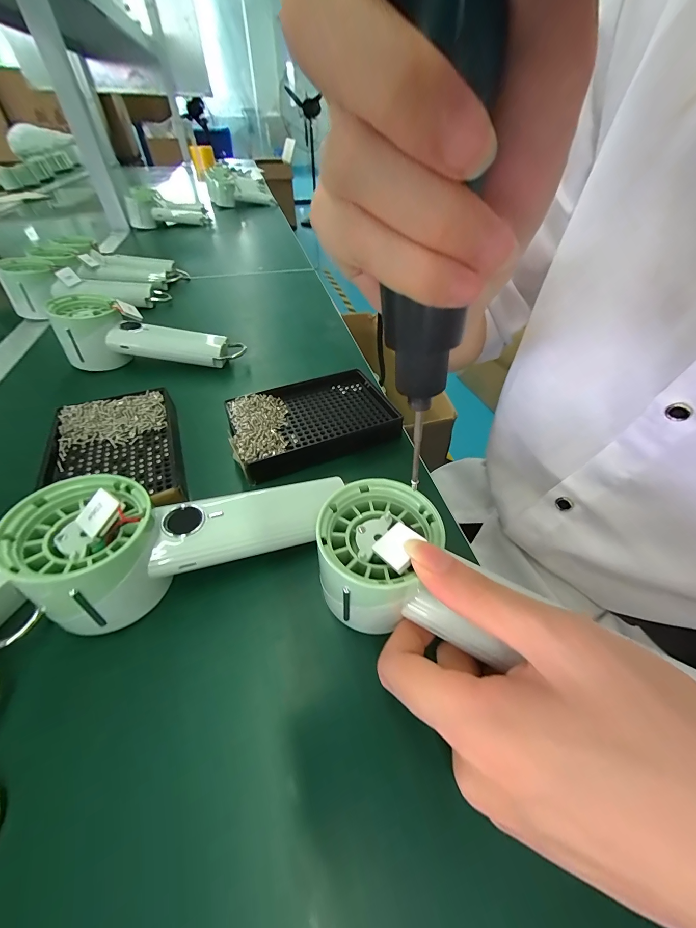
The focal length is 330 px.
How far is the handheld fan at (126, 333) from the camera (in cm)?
37.8
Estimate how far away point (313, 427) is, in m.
0.287
